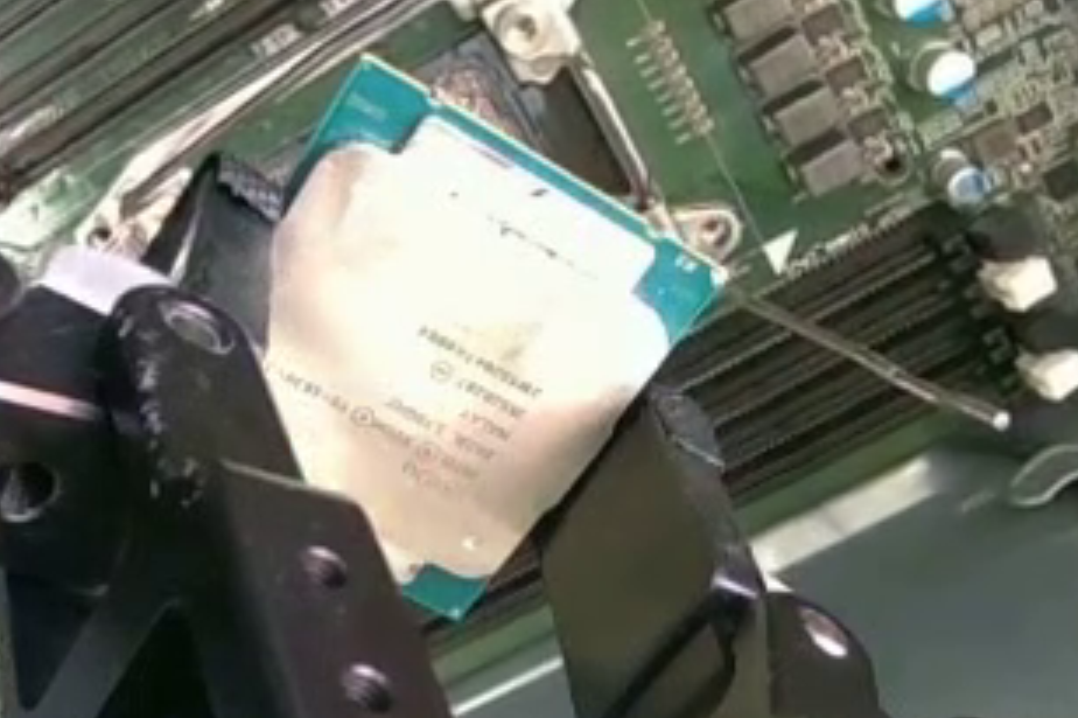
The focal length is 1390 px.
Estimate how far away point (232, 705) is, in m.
0.08
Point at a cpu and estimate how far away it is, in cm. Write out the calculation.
Pixel: (460, 383)
Opposite edges: (285, 211), (592, 455)
Size in the image = sqrt((592 - 285)^2 + (455 - 211)^2) = 392 px
True size ≈ 4.4 cm
Depth = focal length * true size / size in the image = 1390 * 4.4 / 392 = 15.6 cm
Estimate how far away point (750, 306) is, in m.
0.23
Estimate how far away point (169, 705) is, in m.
0.09
